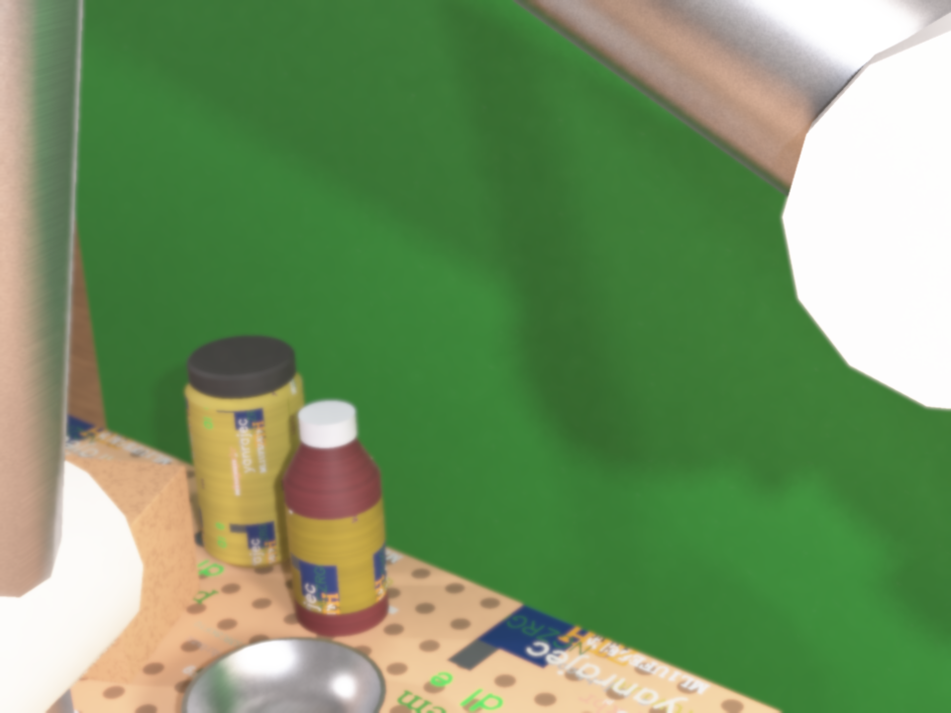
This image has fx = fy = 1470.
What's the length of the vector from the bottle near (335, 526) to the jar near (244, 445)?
It comes to 9.0 centimeters.
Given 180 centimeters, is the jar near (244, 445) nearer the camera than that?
yes
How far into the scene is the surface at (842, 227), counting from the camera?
That's 36.4 centimeters.
